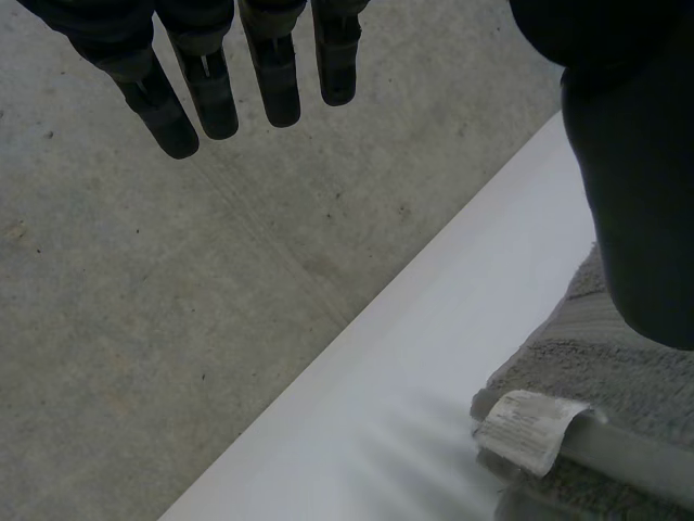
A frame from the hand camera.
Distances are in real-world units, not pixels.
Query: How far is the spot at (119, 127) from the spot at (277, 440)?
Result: roughly 483 mm
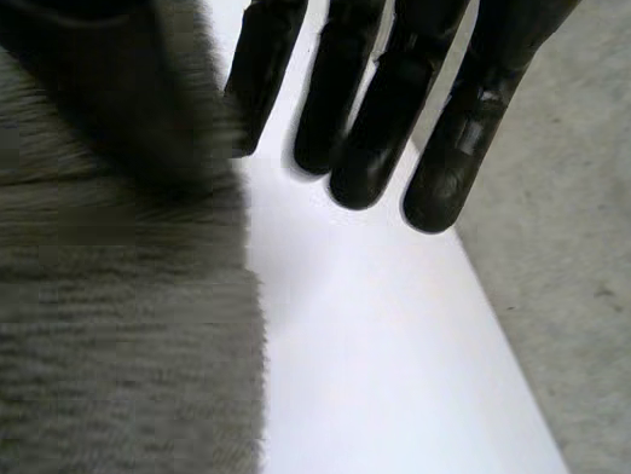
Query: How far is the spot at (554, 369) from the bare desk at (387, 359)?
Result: roughly 310 mm
